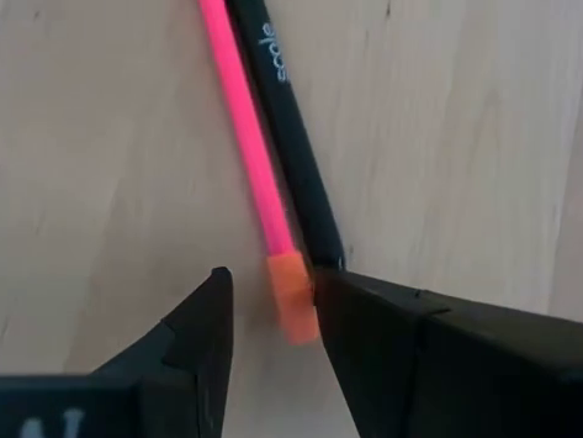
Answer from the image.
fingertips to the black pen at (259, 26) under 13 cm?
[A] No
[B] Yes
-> [B] Yes
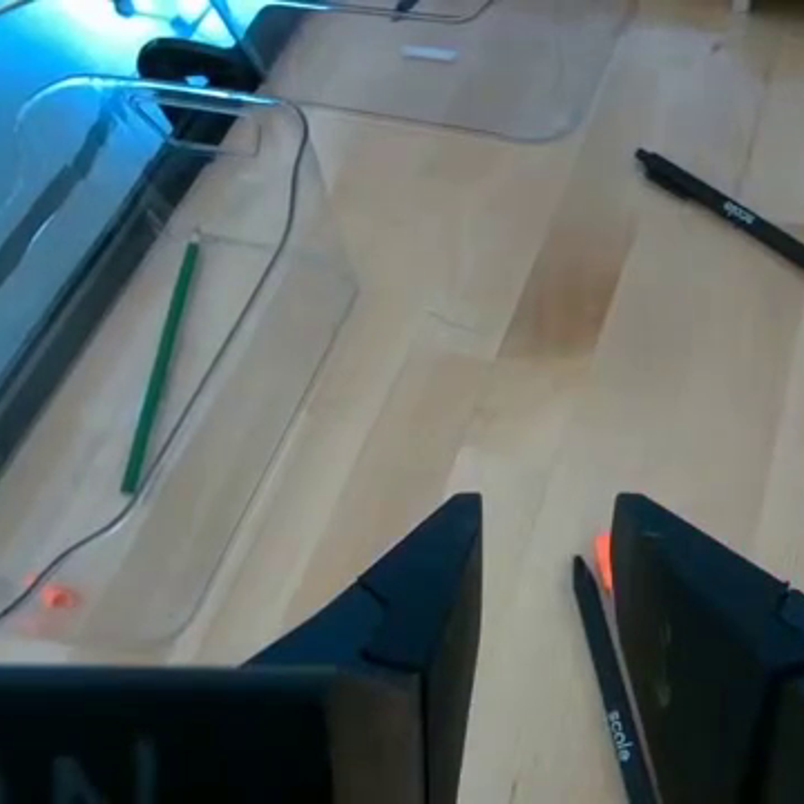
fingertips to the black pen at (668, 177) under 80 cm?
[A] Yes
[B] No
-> [A] Yes
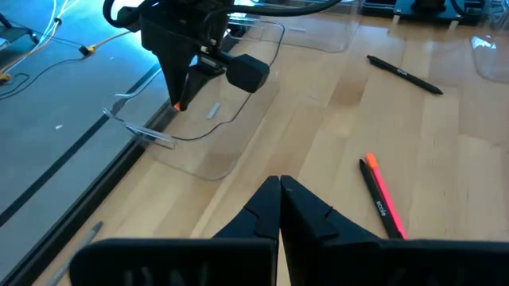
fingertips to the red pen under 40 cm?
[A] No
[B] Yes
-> [B] Yes
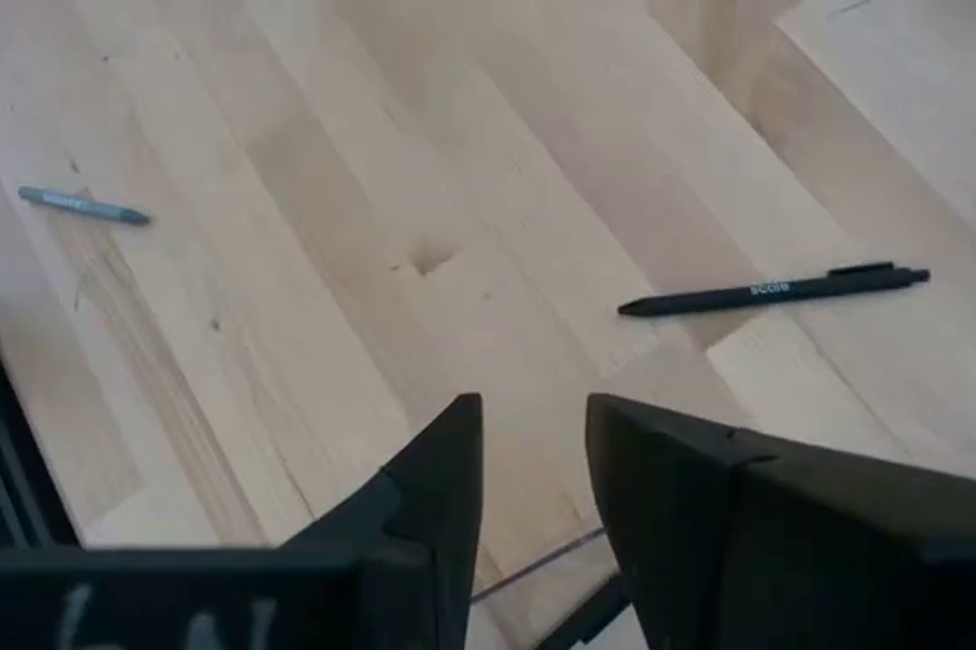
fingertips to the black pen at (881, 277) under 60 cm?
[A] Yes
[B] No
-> [A] Yes
